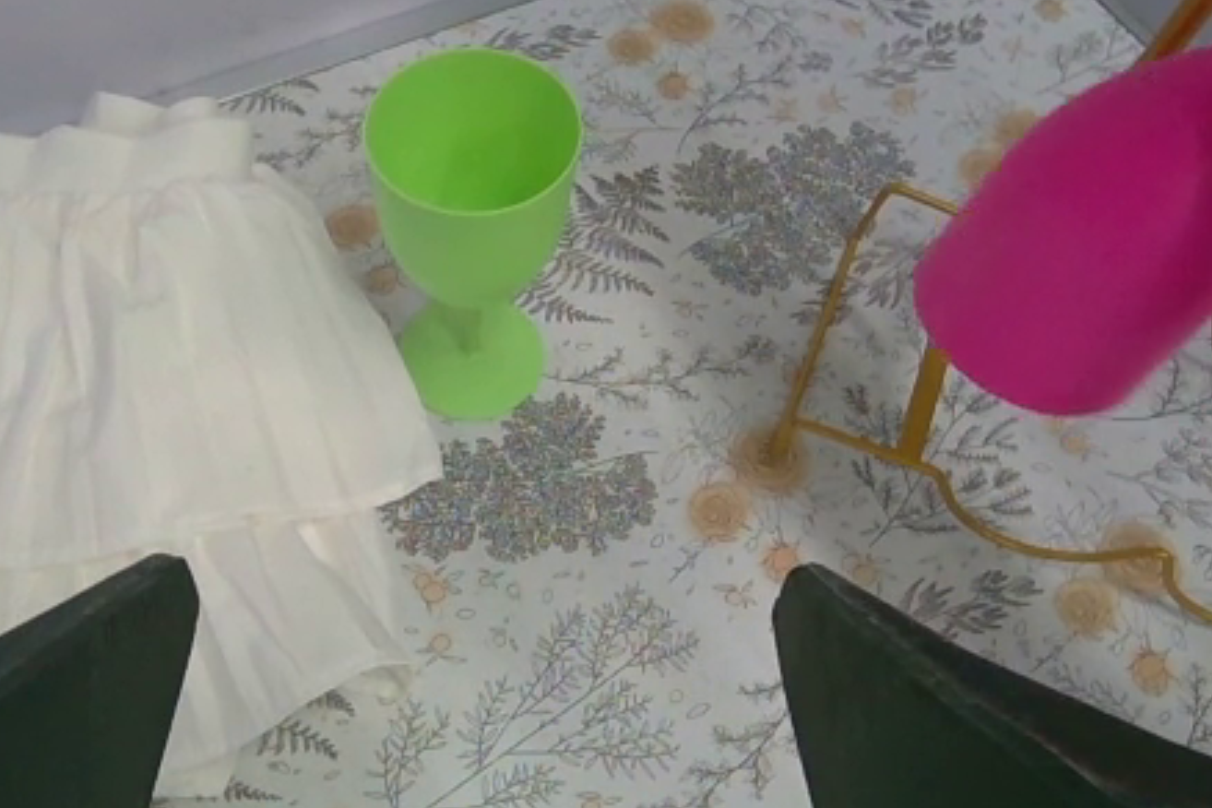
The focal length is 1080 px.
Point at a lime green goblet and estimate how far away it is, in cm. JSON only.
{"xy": [471, 131], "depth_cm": 44.9}
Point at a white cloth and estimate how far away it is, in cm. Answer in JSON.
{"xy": [125, 361], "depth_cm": 47.8}
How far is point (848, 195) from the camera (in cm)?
61.0
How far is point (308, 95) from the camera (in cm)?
63.1
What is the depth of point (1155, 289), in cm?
30.1
